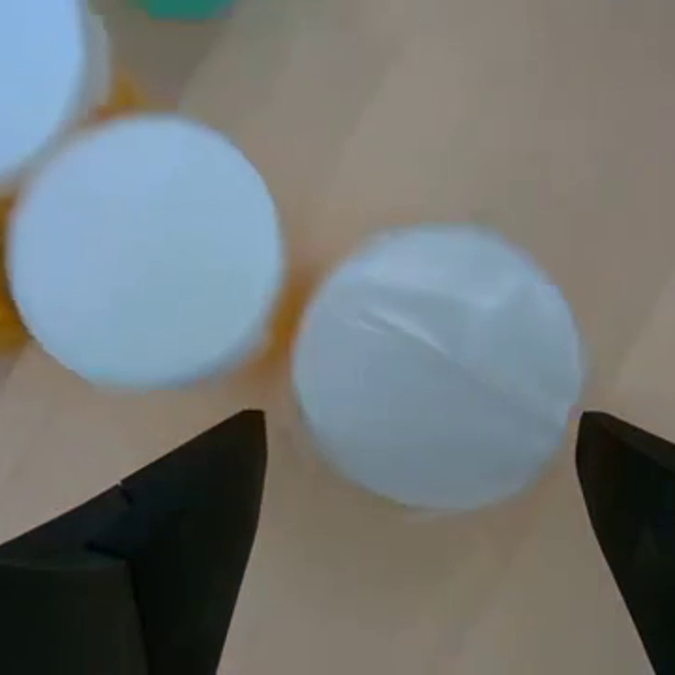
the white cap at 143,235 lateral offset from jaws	0.046 meters to the left.
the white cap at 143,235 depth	0.098 meters.
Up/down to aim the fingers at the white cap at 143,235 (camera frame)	Up.
